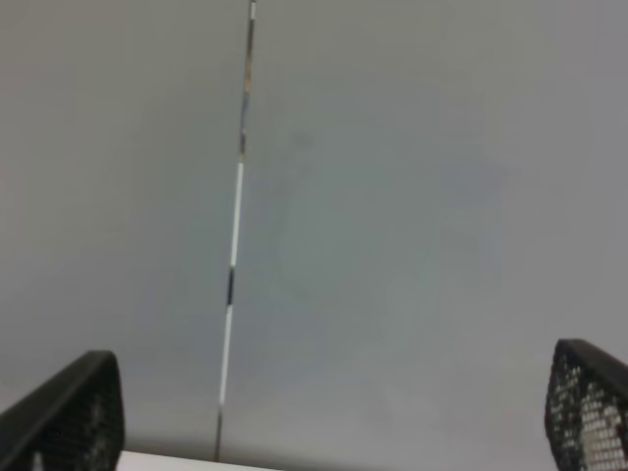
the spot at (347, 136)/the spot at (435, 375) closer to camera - the spot at (347, 136)
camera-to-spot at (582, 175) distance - 499 mm
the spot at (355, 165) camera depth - 500 mm
